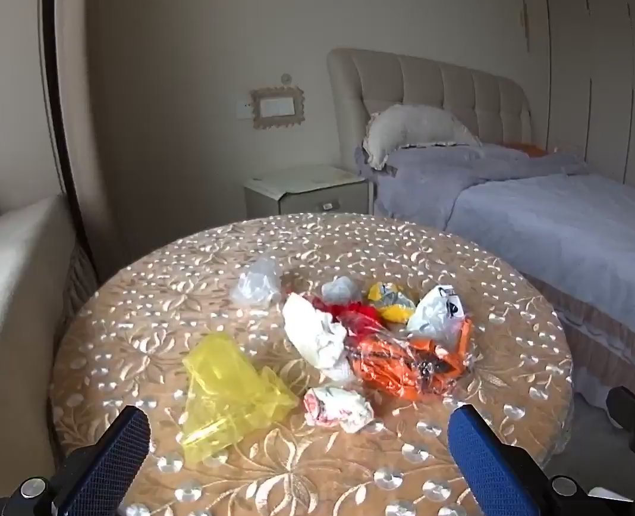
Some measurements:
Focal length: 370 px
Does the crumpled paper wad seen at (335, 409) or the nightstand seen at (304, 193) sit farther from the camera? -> The nightstand.
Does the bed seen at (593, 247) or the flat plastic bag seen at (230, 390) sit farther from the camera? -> The bed.
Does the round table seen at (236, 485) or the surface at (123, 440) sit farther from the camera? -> The round table seen at (236, 485).
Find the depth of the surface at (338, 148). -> 187.7 cm.
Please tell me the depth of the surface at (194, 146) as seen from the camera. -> 150.6 cm.
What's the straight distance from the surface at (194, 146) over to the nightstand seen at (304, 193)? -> 54.0 cm.
